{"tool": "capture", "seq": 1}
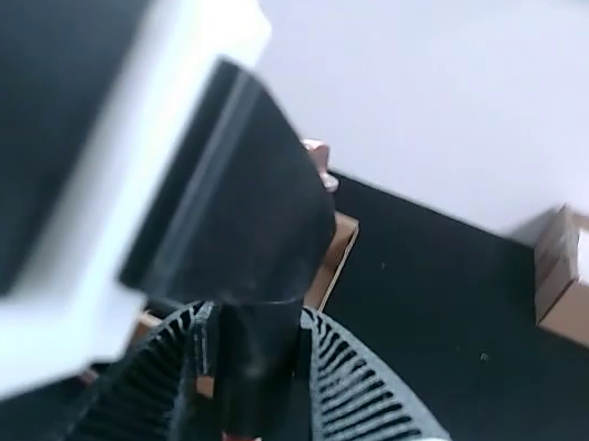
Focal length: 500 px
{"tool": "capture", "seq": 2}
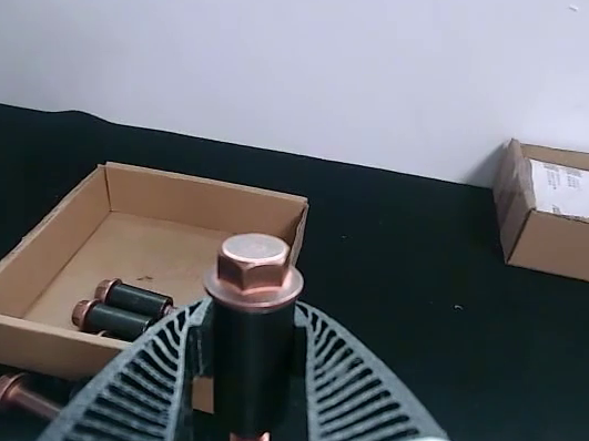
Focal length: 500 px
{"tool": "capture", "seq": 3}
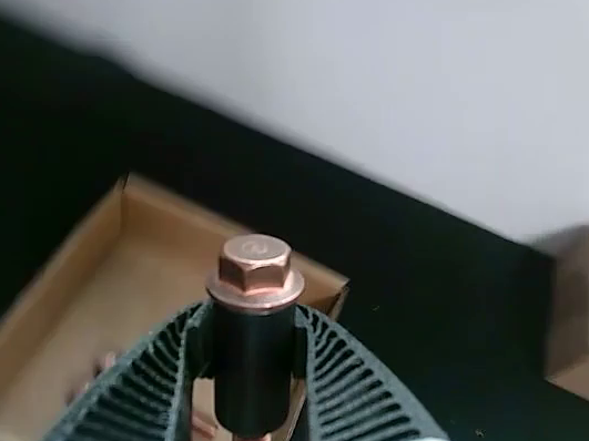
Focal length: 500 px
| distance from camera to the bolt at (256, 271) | 11.0 cm |
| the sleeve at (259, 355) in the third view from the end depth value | 11.5 cm |
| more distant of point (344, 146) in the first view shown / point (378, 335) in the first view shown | point (344, 146) in the first view shown |
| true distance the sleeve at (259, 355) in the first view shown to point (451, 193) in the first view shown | 39.4 cm |
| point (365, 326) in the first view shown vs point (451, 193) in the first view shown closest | point (365, 326) in the first view shown |
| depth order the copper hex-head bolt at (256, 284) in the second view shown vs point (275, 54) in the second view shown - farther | point (275, 54) in the second view shown |
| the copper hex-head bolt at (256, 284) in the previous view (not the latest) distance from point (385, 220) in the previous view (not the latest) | 31.8 cm |
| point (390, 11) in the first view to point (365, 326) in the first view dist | 25.4 cm |
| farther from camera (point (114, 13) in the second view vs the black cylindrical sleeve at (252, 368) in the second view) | point (114, 13) in the second view |
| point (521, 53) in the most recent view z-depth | 31.3 cm |
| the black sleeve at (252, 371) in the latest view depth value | 11.8 cm |
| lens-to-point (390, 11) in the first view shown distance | 41.4 cm |
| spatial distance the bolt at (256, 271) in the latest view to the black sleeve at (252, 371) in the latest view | 2.6 cm |
